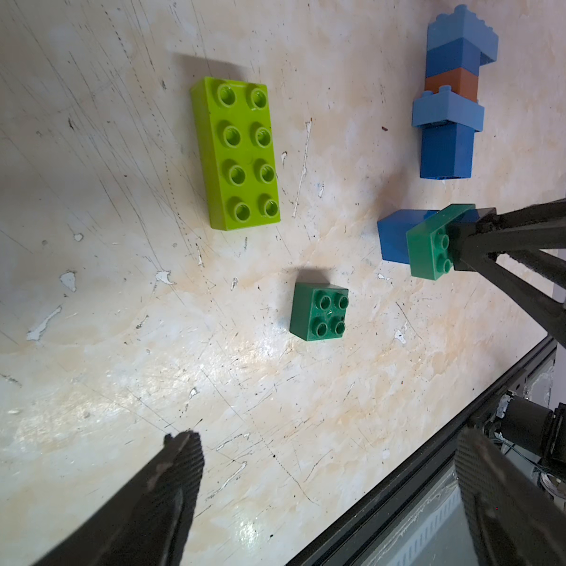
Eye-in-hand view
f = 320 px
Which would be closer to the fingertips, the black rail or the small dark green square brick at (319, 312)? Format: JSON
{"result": "small dark green square brick"}
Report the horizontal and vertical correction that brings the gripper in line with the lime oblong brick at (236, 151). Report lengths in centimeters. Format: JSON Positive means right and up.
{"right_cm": -4.2, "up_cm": 6.8}
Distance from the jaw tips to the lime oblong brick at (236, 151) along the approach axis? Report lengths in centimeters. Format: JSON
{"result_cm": 9.4}
